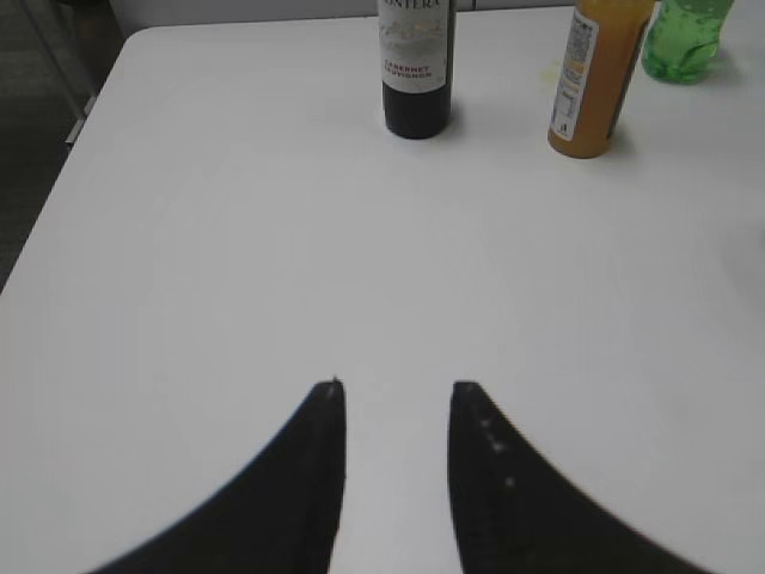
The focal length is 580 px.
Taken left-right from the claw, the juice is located 15.4 cm right.
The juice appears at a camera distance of 43.7 cm.
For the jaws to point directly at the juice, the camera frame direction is up.
